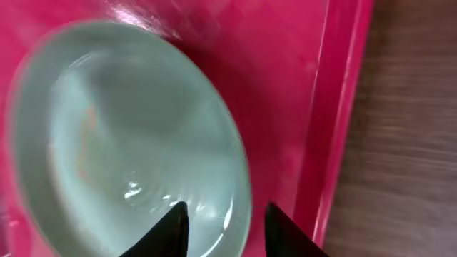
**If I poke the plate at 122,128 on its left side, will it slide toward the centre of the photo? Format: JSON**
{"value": "yes"}

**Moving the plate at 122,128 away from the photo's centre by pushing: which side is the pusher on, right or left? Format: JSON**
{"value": "right"}

